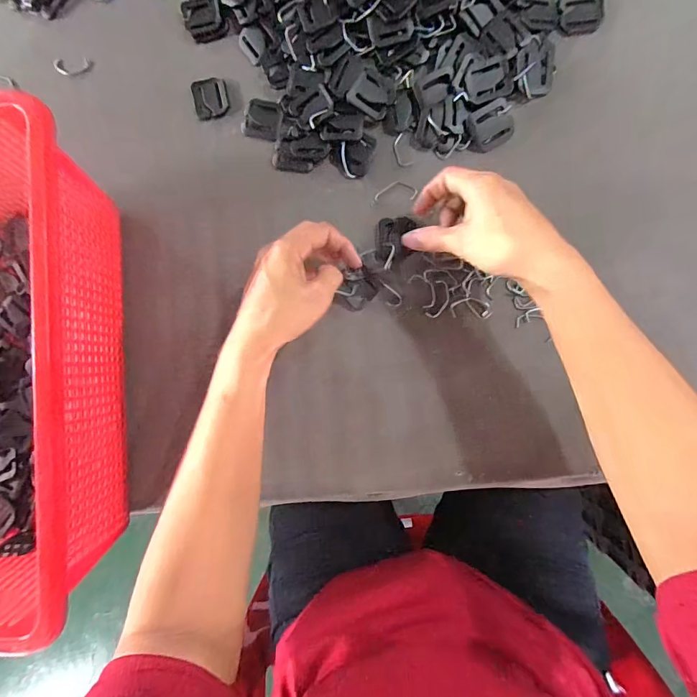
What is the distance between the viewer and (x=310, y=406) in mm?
367

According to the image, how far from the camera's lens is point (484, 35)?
1.177ft

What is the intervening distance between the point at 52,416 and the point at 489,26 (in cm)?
47.3

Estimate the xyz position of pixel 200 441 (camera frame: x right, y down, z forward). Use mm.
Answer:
(-101, 63, 270)

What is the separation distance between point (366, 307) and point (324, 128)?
0.172 m

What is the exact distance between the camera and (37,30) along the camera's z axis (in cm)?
42.2

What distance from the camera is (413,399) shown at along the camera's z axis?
1.209 feet

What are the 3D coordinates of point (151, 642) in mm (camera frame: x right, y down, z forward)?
(-119, 178, 241)

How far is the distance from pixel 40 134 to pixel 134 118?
15.7cm

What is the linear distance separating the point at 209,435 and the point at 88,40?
44.4 centimetres

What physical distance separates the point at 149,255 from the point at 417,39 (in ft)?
1.045

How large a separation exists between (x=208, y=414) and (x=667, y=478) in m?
0.289

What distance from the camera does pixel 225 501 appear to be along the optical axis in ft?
0.886

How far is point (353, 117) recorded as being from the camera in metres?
0.369

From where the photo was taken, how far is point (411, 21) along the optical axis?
35.5 centimetres

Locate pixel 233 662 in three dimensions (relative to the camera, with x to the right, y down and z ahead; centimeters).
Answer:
(-7.6, 20.8, 26.3)

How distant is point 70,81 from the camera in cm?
41.7

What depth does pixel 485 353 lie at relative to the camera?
1.200 ft
